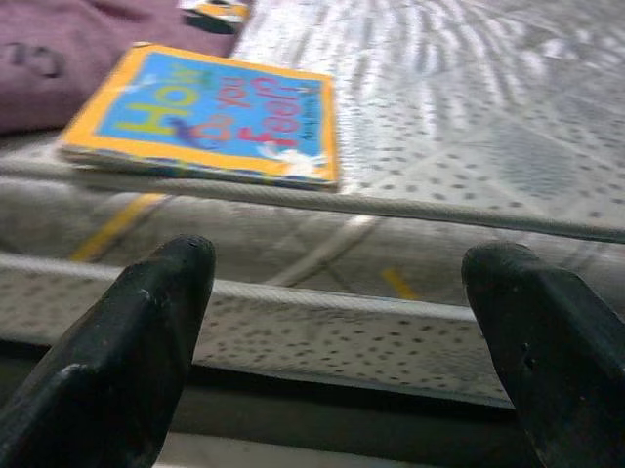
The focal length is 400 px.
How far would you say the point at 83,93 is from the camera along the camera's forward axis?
1.015 feet

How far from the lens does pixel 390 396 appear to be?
1.283ft

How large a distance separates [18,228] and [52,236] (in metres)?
0.025

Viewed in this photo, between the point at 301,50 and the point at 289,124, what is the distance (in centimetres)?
18.4

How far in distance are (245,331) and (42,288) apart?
161 mm

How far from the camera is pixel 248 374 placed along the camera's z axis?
1.297 feet

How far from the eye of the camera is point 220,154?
0.279m

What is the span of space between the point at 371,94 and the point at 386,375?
0.267 m

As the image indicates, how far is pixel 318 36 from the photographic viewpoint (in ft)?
1.594

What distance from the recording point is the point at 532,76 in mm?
429

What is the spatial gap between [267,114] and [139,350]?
28.8 centimetres

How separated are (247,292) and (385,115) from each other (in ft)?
0.652

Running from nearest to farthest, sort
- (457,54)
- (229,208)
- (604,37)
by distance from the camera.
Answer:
(229,208), (457,54), (604,37)

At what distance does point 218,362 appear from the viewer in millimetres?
383

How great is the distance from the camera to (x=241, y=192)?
268 mm

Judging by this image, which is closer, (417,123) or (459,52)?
(417,123)

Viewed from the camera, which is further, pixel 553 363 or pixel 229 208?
pixel 229 208

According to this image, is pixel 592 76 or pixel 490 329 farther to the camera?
pixel 592 76

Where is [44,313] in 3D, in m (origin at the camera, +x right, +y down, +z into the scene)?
(-0.227, 0.066, 0.333)

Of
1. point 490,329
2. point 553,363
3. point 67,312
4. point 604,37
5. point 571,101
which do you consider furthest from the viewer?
point 604,37

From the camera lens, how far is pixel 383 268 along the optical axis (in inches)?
10.66

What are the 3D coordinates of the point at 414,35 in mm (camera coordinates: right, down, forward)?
(128, -256, 501)

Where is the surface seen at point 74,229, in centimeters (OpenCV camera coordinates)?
(-16.8, -0.4, 27.7)
